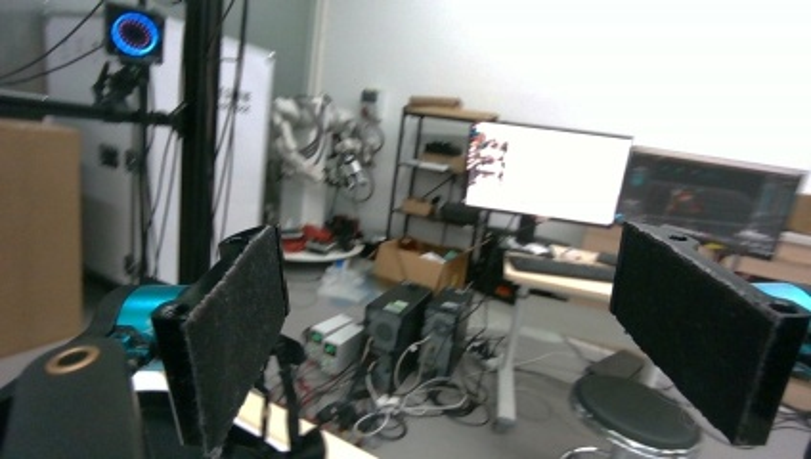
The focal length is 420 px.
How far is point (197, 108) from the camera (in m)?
1.294
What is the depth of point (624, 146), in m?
1.644
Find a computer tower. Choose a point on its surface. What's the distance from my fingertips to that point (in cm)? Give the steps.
Where the fingertips would meet: pixel (438, 253), depth ~ 11.2 cm
Computer tower: pixel (442, 327), depth ~ 184.4 cm
Forward = object depth - fingertip depth = 184.4 - 11.2 = 173.2 cm
Right of the fingertips ~ 15.6 cm
Down from the fingertips ~ 43.4 cm
Straight-line distance = sqrt(forward**2 + right**2 + down**2) = sqrt(173.2**2 + 15.6**2 + 43.4**2) = 179.2 cm
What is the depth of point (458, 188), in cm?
354.6
